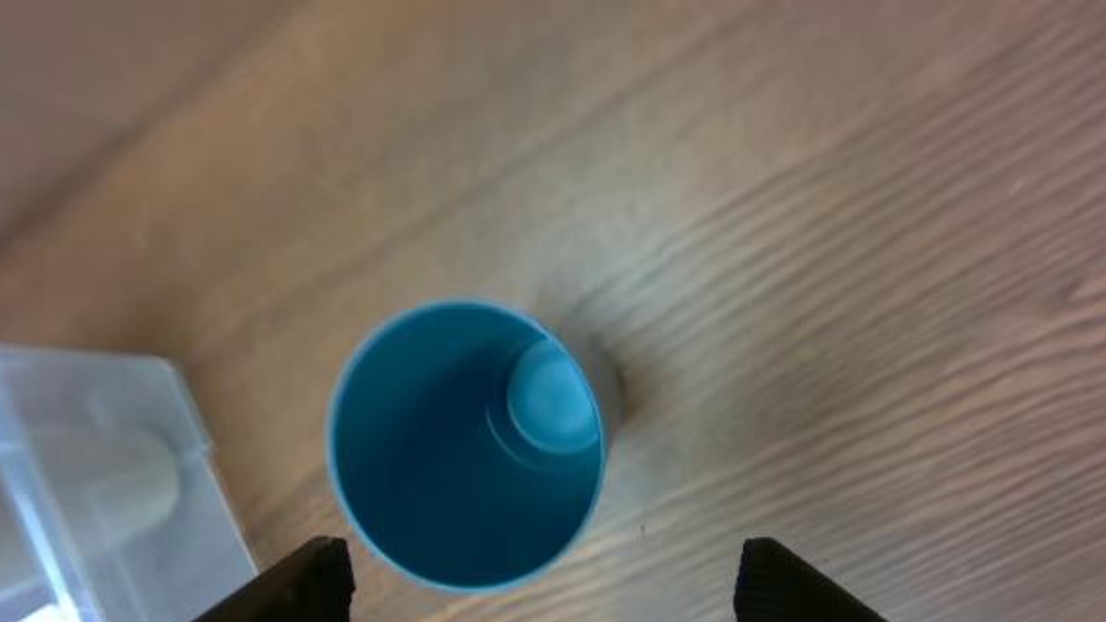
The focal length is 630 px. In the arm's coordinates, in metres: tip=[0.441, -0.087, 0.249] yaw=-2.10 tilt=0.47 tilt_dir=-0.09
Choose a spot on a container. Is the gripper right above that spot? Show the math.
Container: pixel (85, 551)
Spot straight below the gripper: (634, 405)
Gap right in the image ≈ -0.240 m
Gap up in the image ≈ -0.061 m
Image right, in the arm's axes = (cos(yaw), sin(yaw)) = (cos(-2.10), sin(-2.10)) = (-0.505, -0.863)
Image up, in the arm's axes = (-sin(yaw), cos(yaw)) = (0.863, -0.505)
Move = gap right × image right + gap up × image up = -0.240 × (-0.505, -0.863) + (-0.061) × (0.863, -0.505) = (0.069, 0.238) m
Target = tip + move = (0.441, -0.087) + (0.069, 0.238) = (0.510, 0.151) m
Distance to move = √(0.069² + 0.238²) = 0.248 m
Lined up (within 0.02 m)? 0.248 ≥ 0.02, so no
